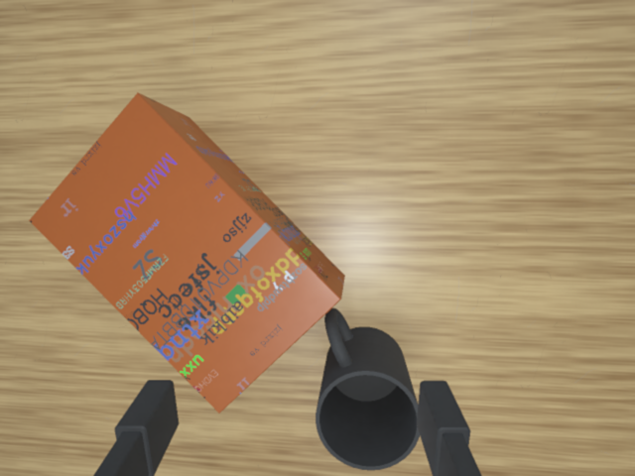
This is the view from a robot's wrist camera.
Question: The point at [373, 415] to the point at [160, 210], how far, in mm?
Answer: 249 millimetres

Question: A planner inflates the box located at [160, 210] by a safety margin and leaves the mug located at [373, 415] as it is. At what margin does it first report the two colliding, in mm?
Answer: 5 millimetres

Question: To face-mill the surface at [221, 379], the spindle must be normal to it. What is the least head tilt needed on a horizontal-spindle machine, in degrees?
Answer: 90°

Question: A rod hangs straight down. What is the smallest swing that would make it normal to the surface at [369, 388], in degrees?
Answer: 0°

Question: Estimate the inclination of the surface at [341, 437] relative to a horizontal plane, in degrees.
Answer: 90°

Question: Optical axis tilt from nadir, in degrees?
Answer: 8°

